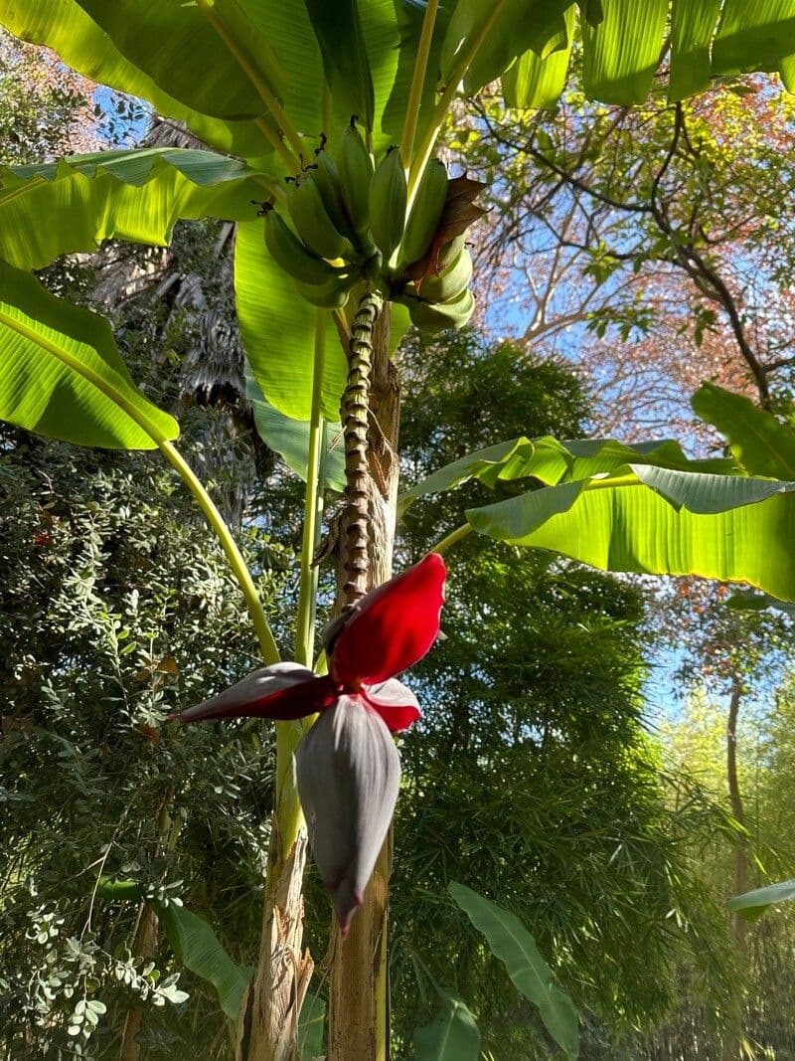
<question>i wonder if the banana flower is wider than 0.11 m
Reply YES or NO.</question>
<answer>YES.</answer>
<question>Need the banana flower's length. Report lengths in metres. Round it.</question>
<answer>Roughly 0.4 m.</answer>
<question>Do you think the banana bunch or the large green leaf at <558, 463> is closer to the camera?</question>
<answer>The banana bunch.</answer>
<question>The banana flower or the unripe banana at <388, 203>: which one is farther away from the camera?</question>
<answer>The unripe banana.</answer>
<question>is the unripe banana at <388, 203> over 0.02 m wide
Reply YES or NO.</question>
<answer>YES.</answer>
